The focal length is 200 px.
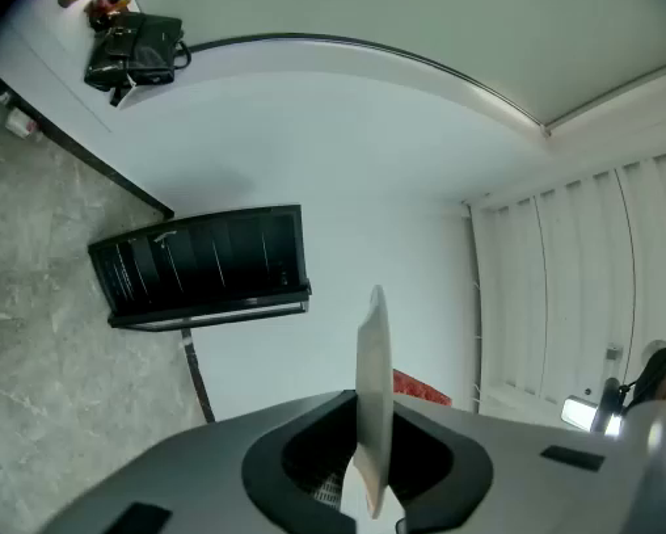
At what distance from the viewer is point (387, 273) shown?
1618 millimetres

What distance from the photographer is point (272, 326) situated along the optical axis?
1.450 meters

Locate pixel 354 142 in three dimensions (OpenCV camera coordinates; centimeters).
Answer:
(9.6, -64.9, 95.1)

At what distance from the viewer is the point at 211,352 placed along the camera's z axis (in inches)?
53.92

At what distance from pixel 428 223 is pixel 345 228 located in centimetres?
79.9

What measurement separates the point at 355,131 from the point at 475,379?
2.547 metres

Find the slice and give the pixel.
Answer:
(418, 386)

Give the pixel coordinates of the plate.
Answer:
(371, 341)

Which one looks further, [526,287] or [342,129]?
[526,287]

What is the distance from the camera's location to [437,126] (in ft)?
2.655

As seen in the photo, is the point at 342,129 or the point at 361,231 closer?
the point at 342,129

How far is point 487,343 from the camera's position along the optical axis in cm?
152.8

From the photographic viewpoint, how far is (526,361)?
119.0cm

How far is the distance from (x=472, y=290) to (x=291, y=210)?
74.91 inches

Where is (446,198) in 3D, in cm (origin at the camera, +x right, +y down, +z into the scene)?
(105.3, -67.5, 166.3)

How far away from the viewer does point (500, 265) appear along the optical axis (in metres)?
1.584

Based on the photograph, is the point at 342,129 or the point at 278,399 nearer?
the point at 342,129

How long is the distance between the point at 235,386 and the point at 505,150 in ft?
8.351

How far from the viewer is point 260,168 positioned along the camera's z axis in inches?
42.37
